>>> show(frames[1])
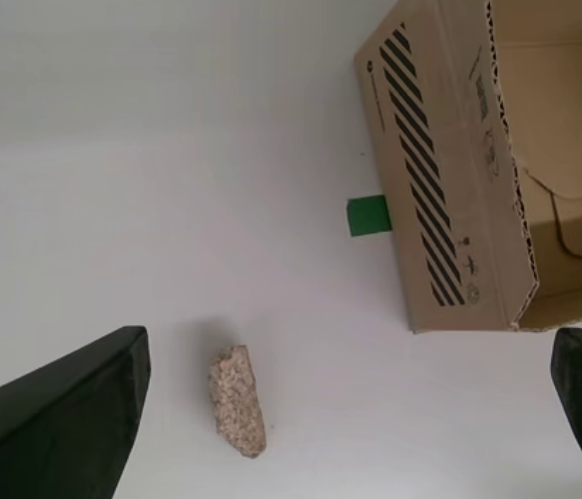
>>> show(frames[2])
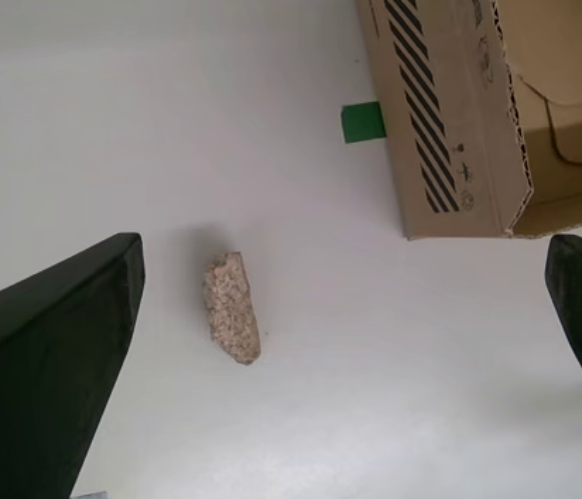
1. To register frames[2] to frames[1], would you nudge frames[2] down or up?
Down.
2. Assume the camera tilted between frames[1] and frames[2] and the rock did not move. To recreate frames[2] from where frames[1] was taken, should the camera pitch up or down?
Down.
